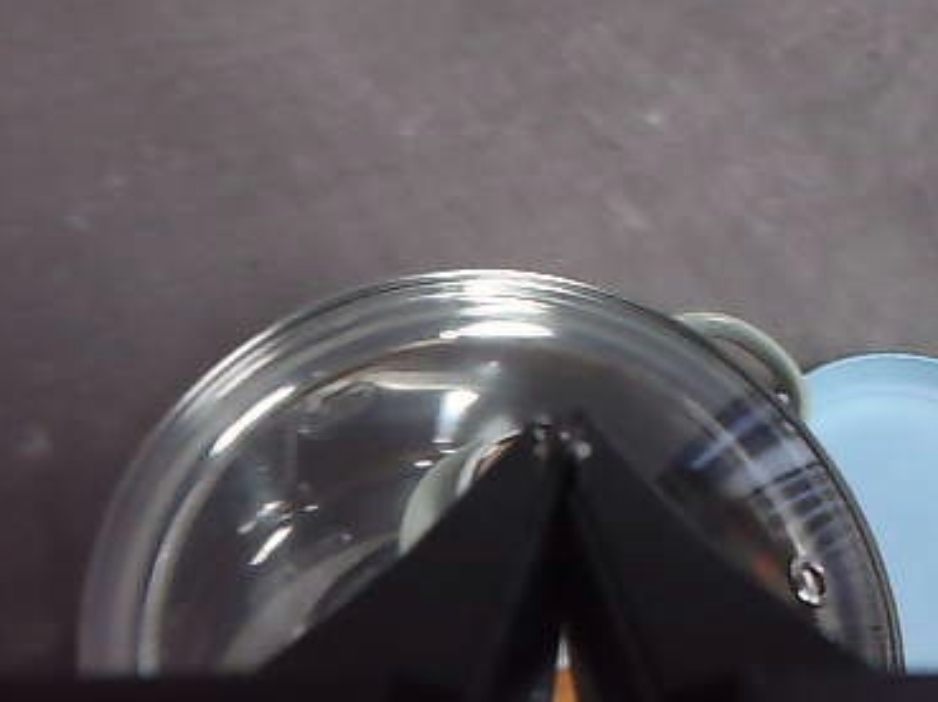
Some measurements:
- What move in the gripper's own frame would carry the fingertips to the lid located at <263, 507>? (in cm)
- 9.7 cm to the left, 14.9 cm down and 20.6 cm forward from the fingertips.
